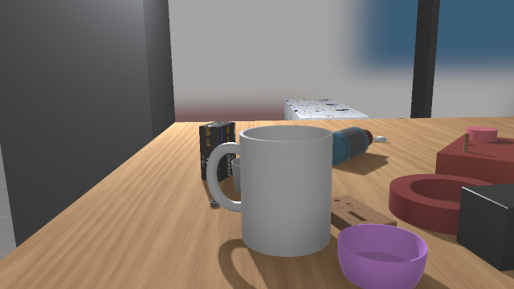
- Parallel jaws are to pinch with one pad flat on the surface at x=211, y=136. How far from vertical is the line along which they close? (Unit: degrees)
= 90
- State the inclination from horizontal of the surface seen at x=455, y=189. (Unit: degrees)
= 90
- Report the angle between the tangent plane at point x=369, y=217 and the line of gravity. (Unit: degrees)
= 89
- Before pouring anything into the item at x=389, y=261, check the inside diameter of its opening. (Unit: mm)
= 60
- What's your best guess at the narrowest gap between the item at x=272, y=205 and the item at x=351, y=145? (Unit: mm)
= 208
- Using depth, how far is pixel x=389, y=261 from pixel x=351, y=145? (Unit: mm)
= 296
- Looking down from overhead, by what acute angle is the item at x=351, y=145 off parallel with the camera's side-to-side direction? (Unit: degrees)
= 49
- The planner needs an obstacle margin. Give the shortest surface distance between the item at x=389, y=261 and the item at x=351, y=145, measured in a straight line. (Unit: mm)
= 261
